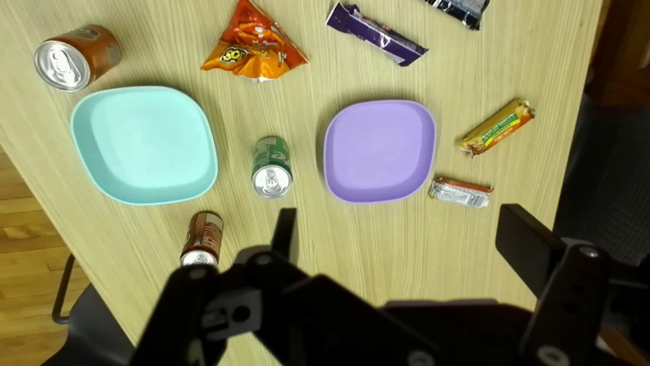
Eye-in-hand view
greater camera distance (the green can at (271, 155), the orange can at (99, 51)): green can
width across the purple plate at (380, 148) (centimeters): 18.4
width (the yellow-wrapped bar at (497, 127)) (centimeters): 4.4
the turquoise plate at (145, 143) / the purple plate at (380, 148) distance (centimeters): 36.7
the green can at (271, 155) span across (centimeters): 5.1
